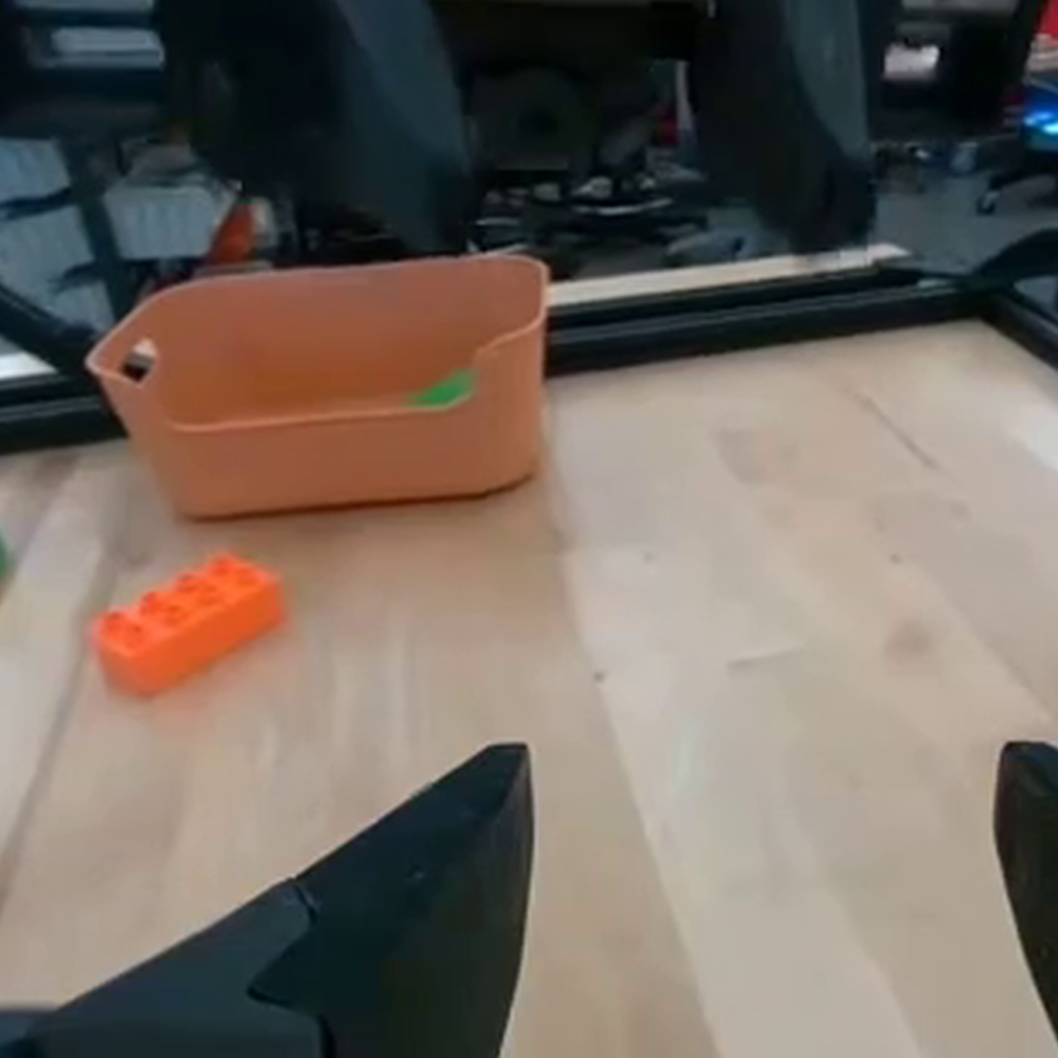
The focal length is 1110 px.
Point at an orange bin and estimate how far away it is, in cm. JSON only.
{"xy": [314, 386], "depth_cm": 56.9}
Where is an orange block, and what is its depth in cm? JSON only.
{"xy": [199, 614], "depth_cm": 40.9}
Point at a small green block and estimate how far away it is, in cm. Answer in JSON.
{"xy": [433, 399], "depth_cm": 52.1}
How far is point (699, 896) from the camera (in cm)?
30.4
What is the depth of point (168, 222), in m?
2.249
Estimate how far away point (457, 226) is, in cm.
11.8
